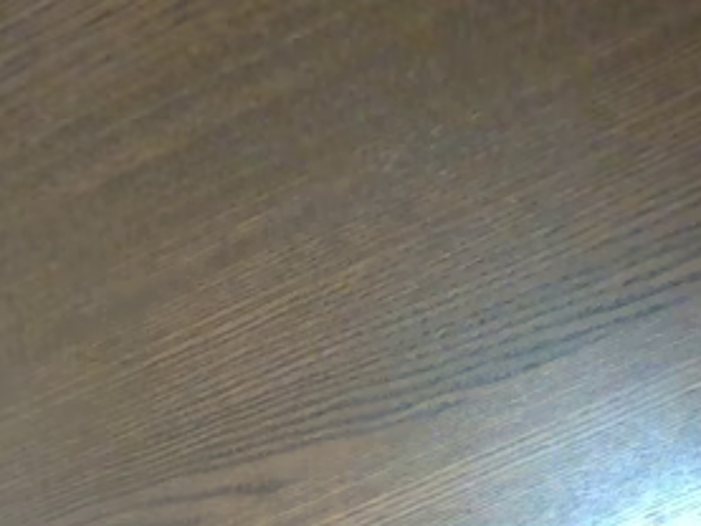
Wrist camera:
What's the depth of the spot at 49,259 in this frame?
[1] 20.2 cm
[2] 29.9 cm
[2]
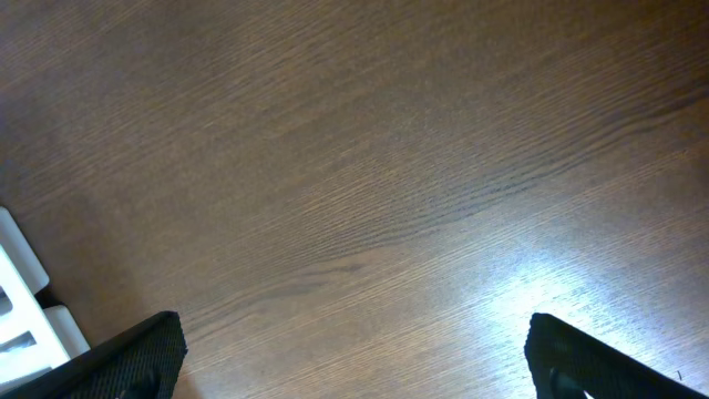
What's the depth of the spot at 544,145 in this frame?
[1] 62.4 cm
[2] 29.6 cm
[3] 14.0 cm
[2]
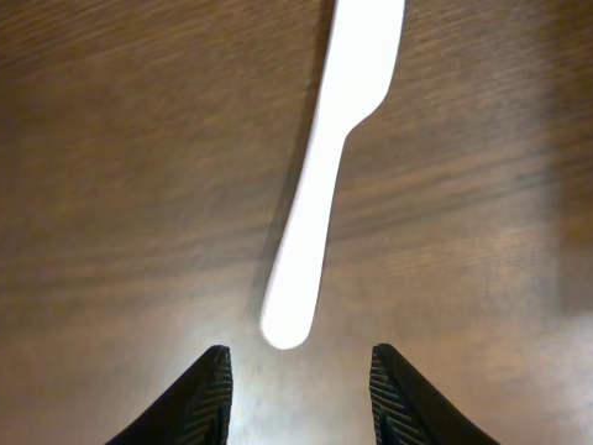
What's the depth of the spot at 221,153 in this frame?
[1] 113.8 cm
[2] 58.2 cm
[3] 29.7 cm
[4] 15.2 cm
[4]
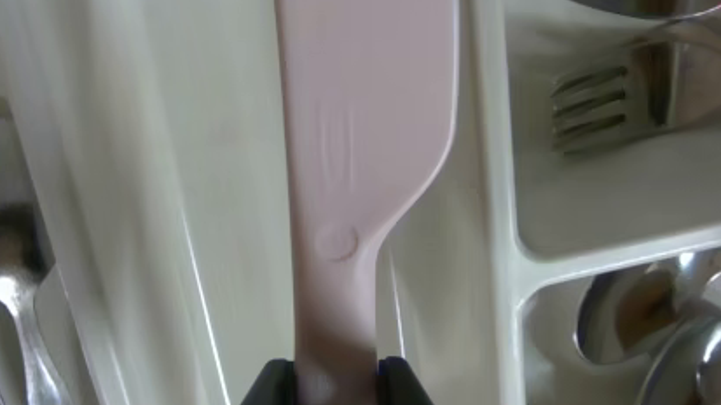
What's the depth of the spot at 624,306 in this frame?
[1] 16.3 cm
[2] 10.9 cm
[1]
